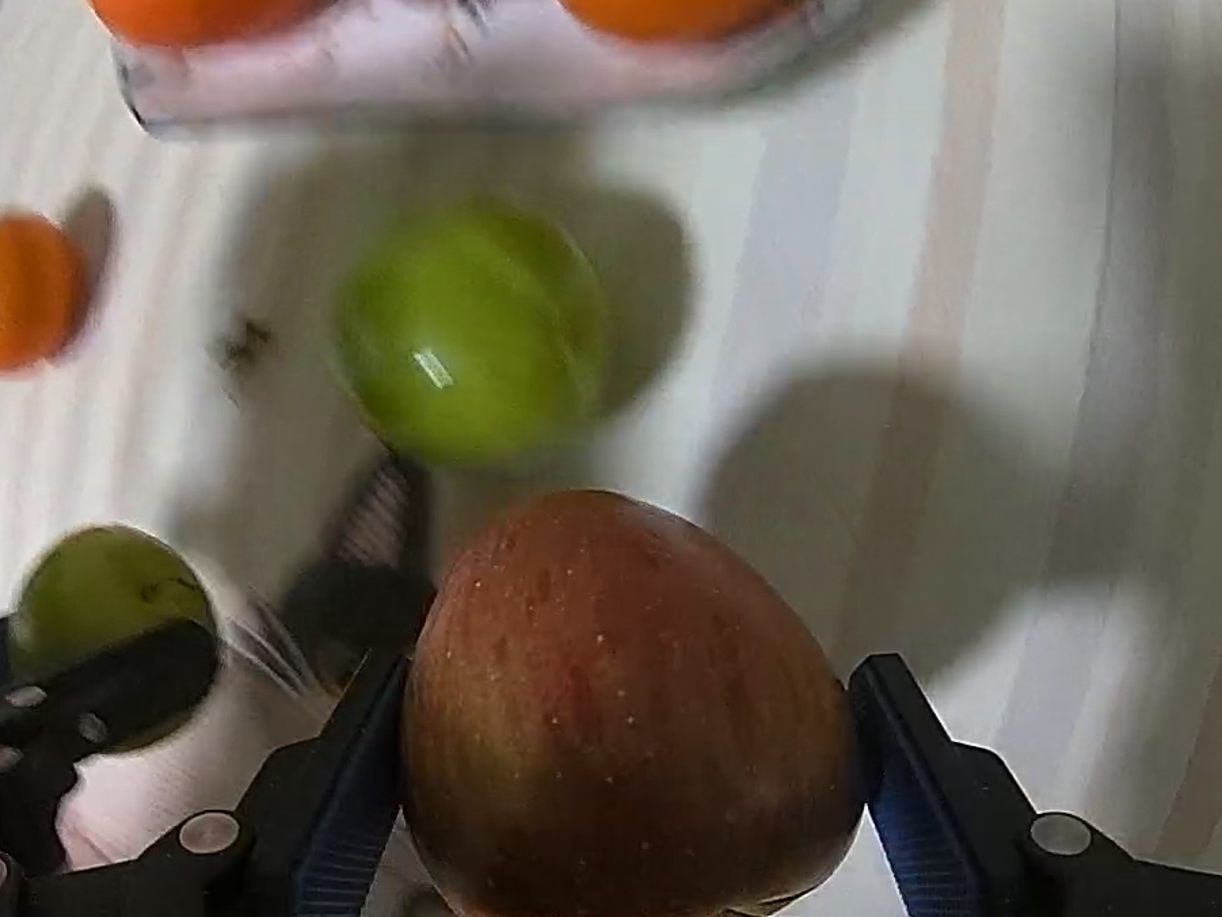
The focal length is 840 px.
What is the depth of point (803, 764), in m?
0.089
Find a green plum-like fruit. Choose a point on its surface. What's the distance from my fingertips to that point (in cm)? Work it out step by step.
Where the fingertips would meet: pixel (637, 690), depth ≈ 12.9 cm
Green plum-like fruit: pixel (475, 316), depth ≈ 14.6 cm
Ahead = object depth - fingertip depth = 14.6 - 12.9 = 1.7 cm
Right of the fingertips ≈ -2.9 cm
Down from the fingertips ≈ -6.2 cm
Total distance = sqrt(ahead^2 + right^2 + down^2) = sqrt(1.7^2 + (-2.9)^2 + (-6.2)^2) = 7.1 cm
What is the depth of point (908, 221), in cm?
16.6
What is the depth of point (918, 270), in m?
0.165
